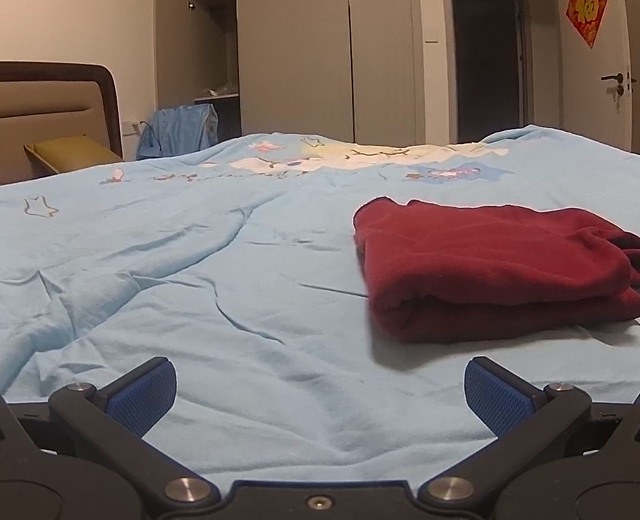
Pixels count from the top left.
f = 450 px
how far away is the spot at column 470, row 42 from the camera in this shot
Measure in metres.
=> around 3.972 meters
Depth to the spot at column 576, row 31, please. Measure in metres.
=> around 2.214 meters
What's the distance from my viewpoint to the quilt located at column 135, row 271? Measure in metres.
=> around 0.338 meters
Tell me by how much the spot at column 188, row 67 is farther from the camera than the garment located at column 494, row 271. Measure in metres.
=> around 2.885 meters
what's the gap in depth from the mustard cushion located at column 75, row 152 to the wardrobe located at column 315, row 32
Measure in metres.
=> around 1.191 meters
